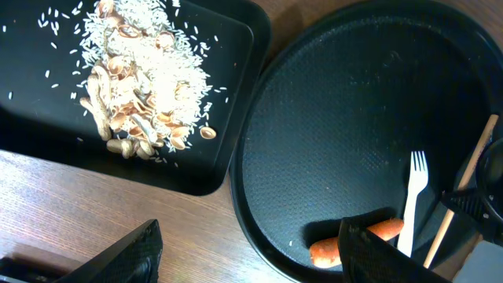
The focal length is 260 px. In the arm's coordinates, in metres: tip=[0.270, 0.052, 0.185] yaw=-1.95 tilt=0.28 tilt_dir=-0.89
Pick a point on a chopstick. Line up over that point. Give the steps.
Chopstick: at (441, 230)
Going straight down, the gripper lands at: (227, 137)
Gap right in the picture ~ 0.290 m
Gap up in the picture ~ -0.136 m
Picture right, in the arm's axes = (cos(yaw), sin(yaw)) = (cos(-1.95), sin(-1.95)) = (-0.370, -0.929)
Picture up, in the arm's axes = (-sin(yaw), cos(yaw)) = (0.929, -0.370)
Move = gap right * picture right + gap up * picture up = 0.290 * (-0.370, -0.929) + (-0.136) * (0.929, -0.370) = (-0.234, -0.219) m
Goal = tip + move = (0.270, 0.052) + (-0.234, -0.219) = (0.036, -0.167) m
Length of the move = sqrt((-0.234)**2 + (-0.219)**2) = 0.320 m
Lined up already (within 0.02 m)? 0.320 >= 0.02, so no
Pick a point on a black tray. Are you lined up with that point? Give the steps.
Black tray: at (381, 89)
Going straight down, the gripper lands at: (227, 137)
Gap right in the picture ~ 0.179 m
Gap up in the picture ~ 0.052 m
Picture right, in the arm's axes = (cos(yaw), sin(yaw)) = (cos(-1.95), sin(-1.95)) = (-0.370, -0.929)
Picture up, in the arm's axes = (-sin(yaw), cos(yaw)) = (0.929, -0.370)
Move = gap right * picture right + gap up * picture up = 0.179 * (-0.370, -0.929) + 0.052 * (0.929, -0.370) = (-0.018, -0.186) m
Goal = tip + move = (0.270, 0.052) + (-0.018, -0.186) = (0.252, -0.134) m
Length of the move = sqrt((-0.018)**2 + (-0.186)**2) = 0.187 m
Lined up (within 0.02 m)? 0.187 >= 0.02, so no
